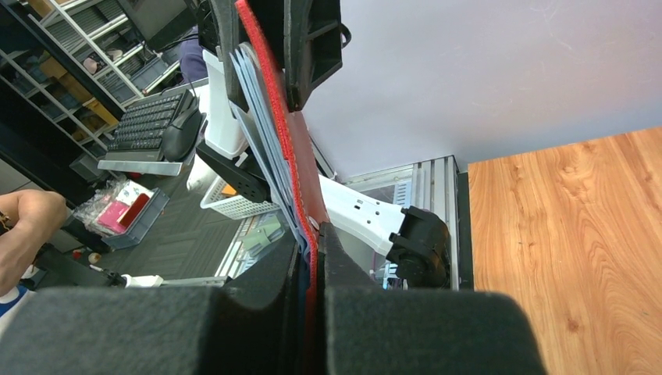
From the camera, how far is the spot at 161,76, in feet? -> 13.5 feet.
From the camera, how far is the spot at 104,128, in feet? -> 13.8 feet.
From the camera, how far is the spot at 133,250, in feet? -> 10.3 feet.
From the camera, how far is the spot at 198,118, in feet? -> 1.8 feet.
